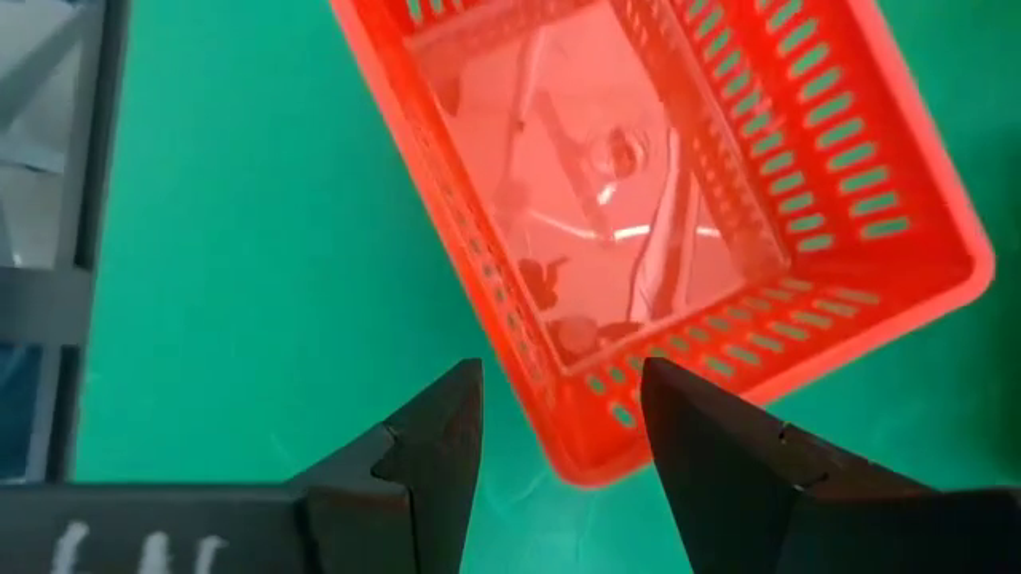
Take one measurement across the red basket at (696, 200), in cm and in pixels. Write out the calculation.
Real span ≈ 11.2 cm
Opposite edges: (451, 251), (892, 42)
Apparent span = √((892 − 451)² + (251 − 42)²) = 488 px
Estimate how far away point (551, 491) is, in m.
0.170
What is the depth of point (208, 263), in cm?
16.8
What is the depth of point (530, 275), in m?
0.167
